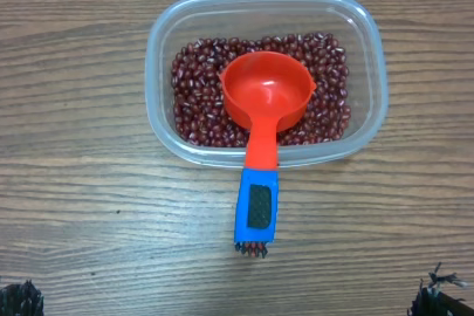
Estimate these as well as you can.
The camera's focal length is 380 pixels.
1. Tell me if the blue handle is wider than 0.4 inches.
Yep
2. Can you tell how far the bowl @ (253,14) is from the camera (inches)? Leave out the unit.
11
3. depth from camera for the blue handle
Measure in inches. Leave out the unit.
9
